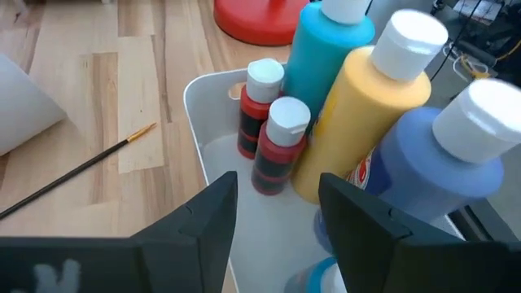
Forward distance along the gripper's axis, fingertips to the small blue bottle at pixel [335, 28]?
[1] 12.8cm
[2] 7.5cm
2
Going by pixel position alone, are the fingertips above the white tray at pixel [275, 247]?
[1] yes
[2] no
1
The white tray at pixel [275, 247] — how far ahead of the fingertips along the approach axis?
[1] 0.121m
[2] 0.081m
2
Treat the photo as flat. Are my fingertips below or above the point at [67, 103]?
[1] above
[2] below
2
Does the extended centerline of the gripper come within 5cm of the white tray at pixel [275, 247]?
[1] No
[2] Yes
1
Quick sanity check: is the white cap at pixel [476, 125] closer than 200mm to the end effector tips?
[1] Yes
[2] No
1
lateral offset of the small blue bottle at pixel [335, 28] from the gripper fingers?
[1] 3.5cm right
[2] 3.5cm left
1
